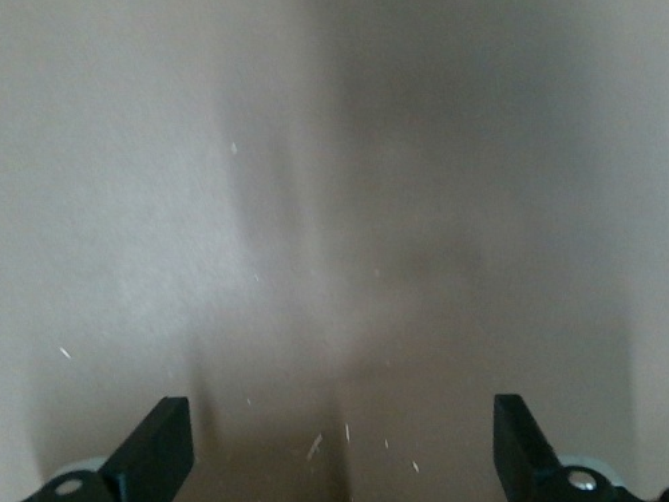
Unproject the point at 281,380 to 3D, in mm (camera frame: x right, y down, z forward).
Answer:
(-30, 74, 302)

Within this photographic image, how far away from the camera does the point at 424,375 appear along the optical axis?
310 mm

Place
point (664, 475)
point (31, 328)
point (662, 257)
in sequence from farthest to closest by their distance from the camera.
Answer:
point (664, 475), point (662, 257), point (31, 328)

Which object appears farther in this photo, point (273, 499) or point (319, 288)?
point (273, 499)

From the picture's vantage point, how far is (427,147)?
28.3cm

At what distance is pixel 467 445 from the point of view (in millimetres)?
321

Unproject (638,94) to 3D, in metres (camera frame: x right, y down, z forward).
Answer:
(0.177, -0.091, 0.288)

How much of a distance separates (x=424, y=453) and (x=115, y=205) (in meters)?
0.229

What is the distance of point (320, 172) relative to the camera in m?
0.280

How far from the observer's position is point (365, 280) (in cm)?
29.5

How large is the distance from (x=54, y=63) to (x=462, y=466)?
1.056ft

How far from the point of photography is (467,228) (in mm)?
294

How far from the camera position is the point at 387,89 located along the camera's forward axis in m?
0.275

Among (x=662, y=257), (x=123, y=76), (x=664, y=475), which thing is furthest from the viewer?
(x=664, y=475)

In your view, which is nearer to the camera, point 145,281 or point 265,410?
point 145,281

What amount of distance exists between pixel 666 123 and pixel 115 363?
0.344 meters

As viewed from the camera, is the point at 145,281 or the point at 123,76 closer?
the point at 123,76

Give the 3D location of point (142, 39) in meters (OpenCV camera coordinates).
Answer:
(-0.096, -0.106, 0.259)

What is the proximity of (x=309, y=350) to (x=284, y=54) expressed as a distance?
0.162 meters

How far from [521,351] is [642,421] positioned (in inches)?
4.02

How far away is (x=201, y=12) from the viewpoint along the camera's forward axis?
259 mm

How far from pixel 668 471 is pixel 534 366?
12.9cm

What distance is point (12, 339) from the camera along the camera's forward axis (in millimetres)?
283
